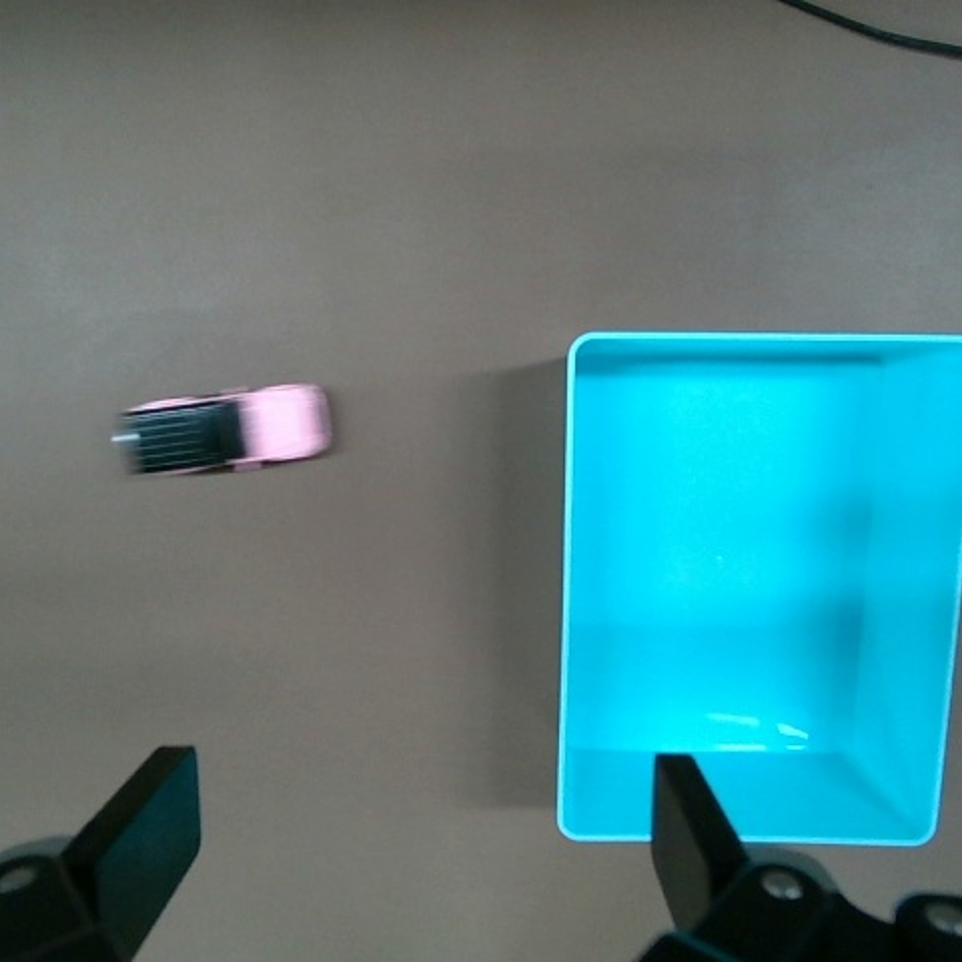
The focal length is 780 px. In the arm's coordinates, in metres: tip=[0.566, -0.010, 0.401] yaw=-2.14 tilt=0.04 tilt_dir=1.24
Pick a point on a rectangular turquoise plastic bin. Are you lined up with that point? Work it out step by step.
Rectangular turquoise plastic bin: at (770, 486)
Going straight down, the gripper lands at: (486, 496)
Error right in the picture ≈ 0.203 m
Error up in the picture ≈ 0.007 m
Picture right, in the arm's axes = (cos(yaw), sin(yaw)) = (cos(-2.14), sin(-2.14)) = (-0.539, -0.842)
Picture up, in the arm's axes = (-sin(yaw), cos(yaw)) = (0.842, -0.539)
Move = error right × picture right + error up × picture up = 0.203 × (-0.539, -0.842) + 0.007 × (0.842, -0.539) = (-0.104, -0.175) m
Target = tip + move = (0.566, -0.010) + (-0.104, -0.175) = (0.462, -0.185) m
Distance to move = √((-0.104)² + (-0.175)²) = 0.204 m
Lined up (within 0.02 m)? 0.204 ≥ 0.02, so no
